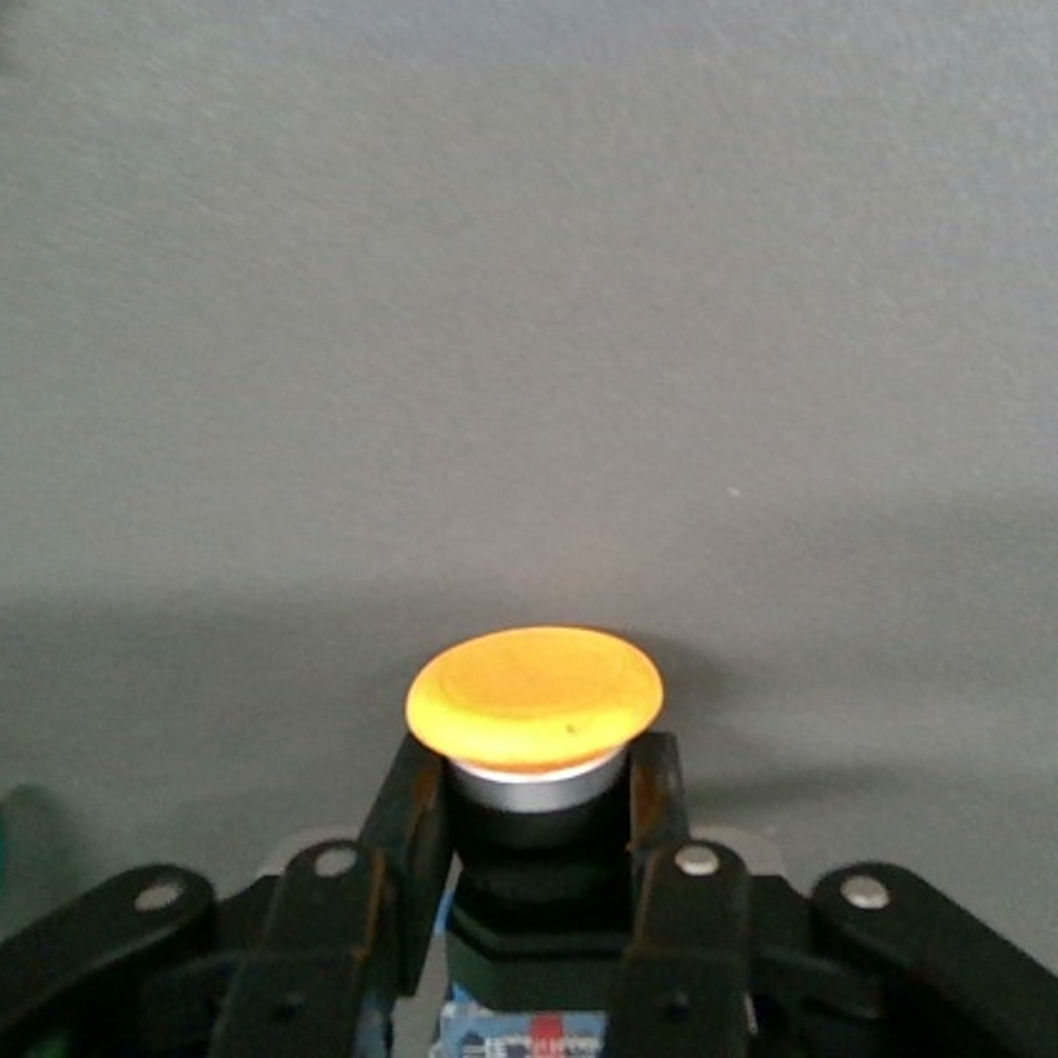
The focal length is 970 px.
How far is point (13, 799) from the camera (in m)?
0.182
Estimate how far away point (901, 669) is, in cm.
17.0
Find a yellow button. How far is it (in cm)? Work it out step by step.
Position in the image: (521, 701)
Edges: (408, 700), (661, 700)
Span in the image = 661 - 408 = 253 px
Actual span ≈ 3.9 cm
Distance = focal length × actual span / span in the image = 970 × 3.9 / 253 = 15.0 cm
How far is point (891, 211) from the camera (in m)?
0.158
